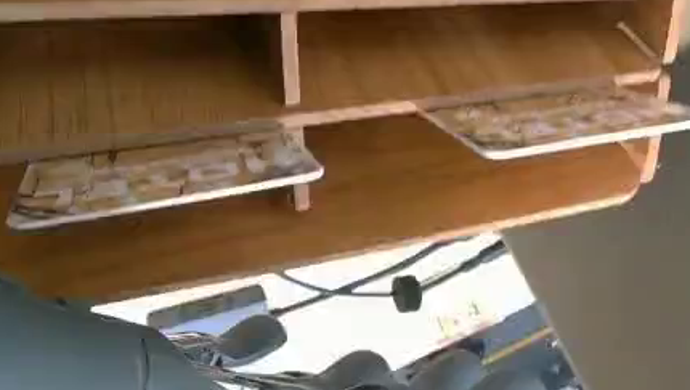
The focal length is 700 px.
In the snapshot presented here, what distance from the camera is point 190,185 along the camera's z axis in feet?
0.44

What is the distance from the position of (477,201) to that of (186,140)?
0.255 feet

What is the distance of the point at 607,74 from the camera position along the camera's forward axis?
0.18 meters

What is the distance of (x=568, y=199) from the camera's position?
0.612ft

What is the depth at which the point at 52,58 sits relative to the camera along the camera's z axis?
0.17 metres

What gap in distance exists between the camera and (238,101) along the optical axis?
0.533 ft

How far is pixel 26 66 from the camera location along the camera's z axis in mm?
167

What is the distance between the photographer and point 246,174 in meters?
0.14

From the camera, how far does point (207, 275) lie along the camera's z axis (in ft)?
0.53

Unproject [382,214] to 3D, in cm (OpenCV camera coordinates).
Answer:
(1.0, 0.5, 17.9)

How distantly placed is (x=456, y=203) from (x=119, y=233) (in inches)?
3.36

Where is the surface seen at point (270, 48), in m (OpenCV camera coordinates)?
(-0.018, -0.035, 0.167)

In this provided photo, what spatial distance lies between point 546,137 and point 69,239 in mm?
111

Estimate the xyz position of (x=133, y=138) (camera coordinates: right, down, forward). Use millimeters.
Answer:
(-46, -12, 152)

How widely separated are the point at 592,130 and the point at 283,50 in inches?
2.78

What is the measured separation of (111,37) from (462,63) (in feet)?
0.30

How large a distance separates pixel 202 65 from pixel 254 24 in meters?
0.02

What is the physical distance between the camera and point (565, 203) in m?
0.19
